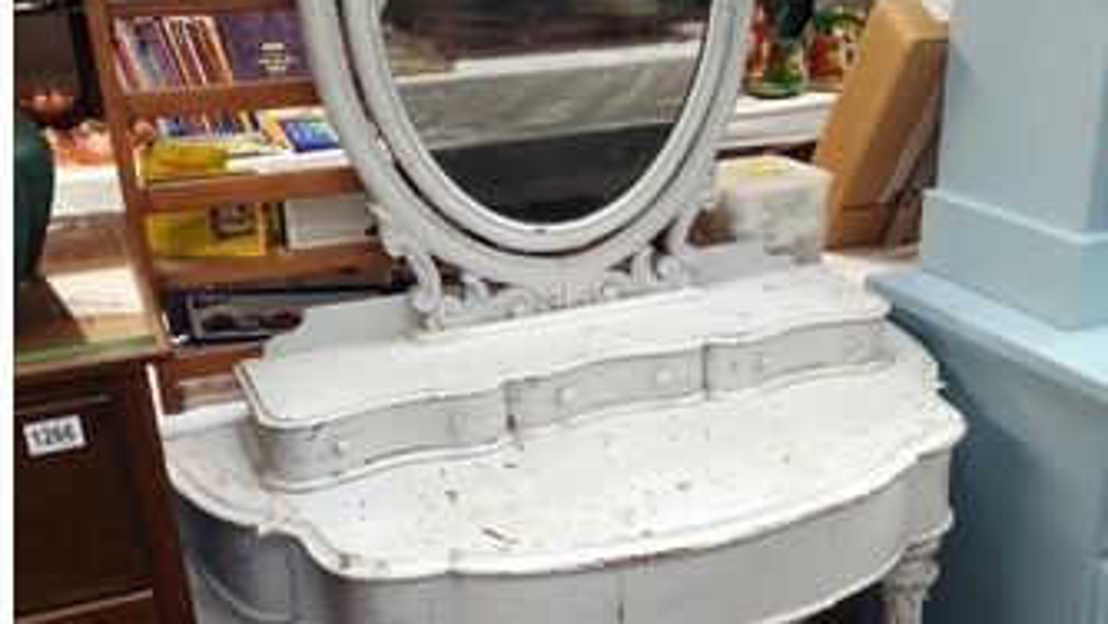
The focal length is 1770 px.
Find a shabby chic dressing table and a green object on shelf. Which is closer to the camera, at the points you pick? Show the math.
Shabby chic dressing table: pixel (565, 360), depth ≈ 205.1 cm
Green object on shelf: pixel (31, 197), depth ≈ 170.3 cm
Compare the depths: 170.3 < 205.1
Closer: green object on shelf
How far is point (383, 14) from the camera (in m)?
1.974
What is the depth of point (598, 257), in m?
2.173
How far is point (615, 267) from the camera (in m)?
2.198
